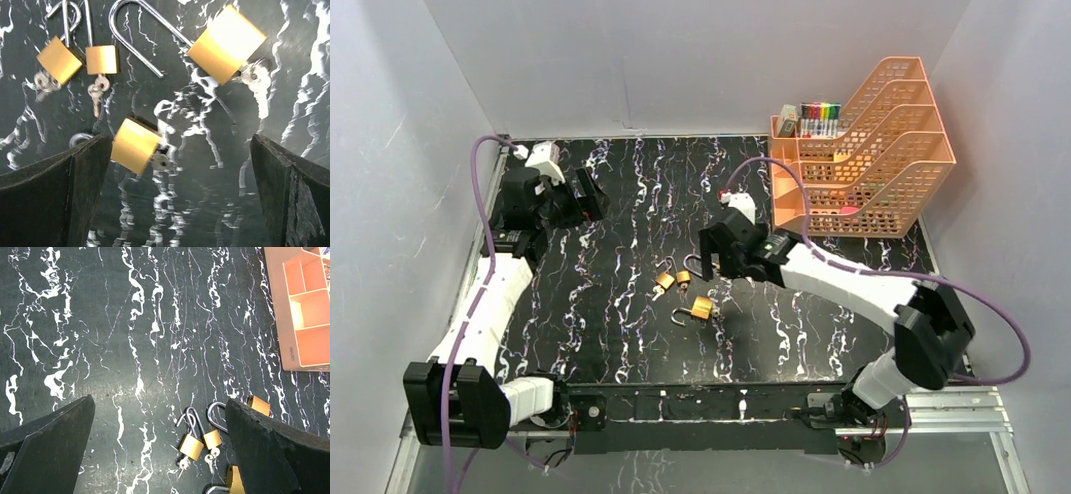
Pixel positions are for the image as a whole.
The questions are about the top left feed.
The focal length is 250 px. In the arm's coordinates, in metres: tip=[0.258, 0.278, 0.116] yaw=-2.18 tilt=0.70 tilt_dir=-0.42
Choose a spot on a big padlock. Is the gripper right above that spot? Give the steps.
Big padlock: at (226, 43)
Where the gripper would land: (198, 108)
Offset right in the image ~ 0.026 m
Offset up in the image ~ 0.061 m
Image right, in the arm's axes = (cos(yaw), sin(yaw)) = (cos(-2.18), sin(-2.18)) = (-0.572, -0.820)
Image up, in the arm's axes = (-sin(yaw), cos(yaw)) = (0.820, -0.572)
Move = offset right * image right + offset up * image up = 0.026 * (-0.572, -0.820) + 0.061 * (0.820, -0.572) = (0.035, -0.056) m
Goal = tip + move = (0.258, 0.278) + (0.035, -0.056) = (0.293, 0.222) m
Distance to move = sqrt(0.035**2 + (-0.056)**2) = 0.066 m
Lined up (within 0.02 m)? 0.066 >= 0.02, so no
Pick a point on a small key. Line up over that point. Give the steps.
Small key: at (98, 91)
Where the gripper would land: (198, 108)
Offset right in the image ~ -0.101 m
Offset up in the image ~ 0.016 m
Image right, in the arm's axes = (cos(yaw), sin(yaw)) = (cos(-2.18), sin(-2.18)) = (-0.572, -0.820)
Image up, in the arm's axes = (-sin(yaw), cos(yaw)) = (0.820, -0.572)
Move = offset right * image right + offset up * image up = -0.101 * (-0.572, -0.820) + 0.016 * (0.820, -0.572) = (0.071, 0.074) m
Goal = tip + move = (0.258, 0.278) + (0.071, 0.074) = (0.329, 0.352) m
Distance to move = sqrt(0.071**2 + 0.074**2) = 0.103 m
Lined up before the move (within 0.02 m)? 0.103 >= 0.02, so no
